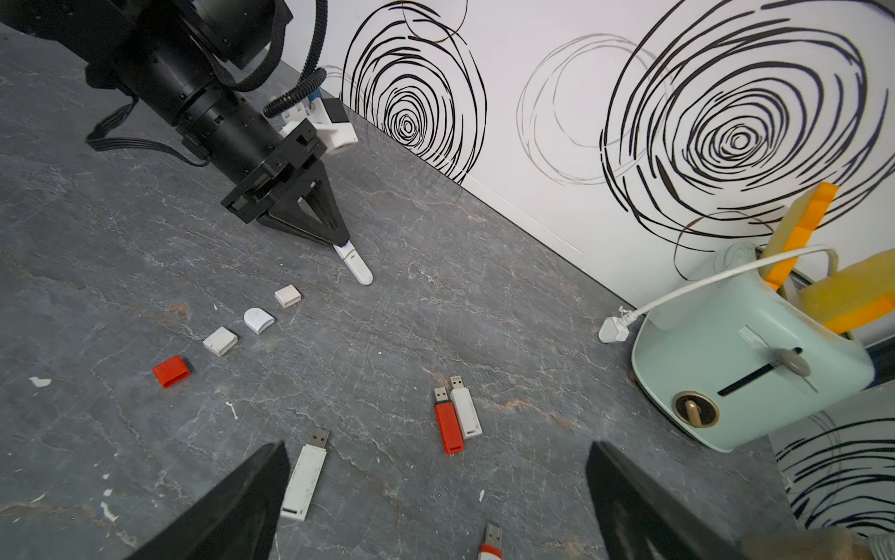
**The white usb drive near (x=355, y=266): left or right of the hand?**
Left

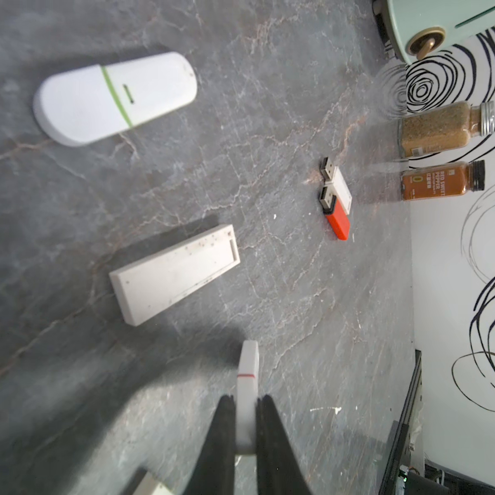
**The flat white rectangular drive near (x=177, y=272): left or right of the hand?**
Left

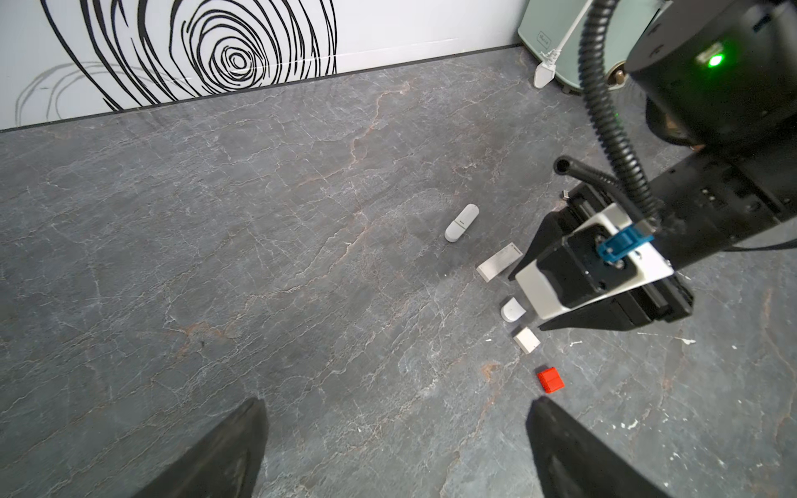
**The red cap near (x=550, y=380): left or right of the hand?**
Right

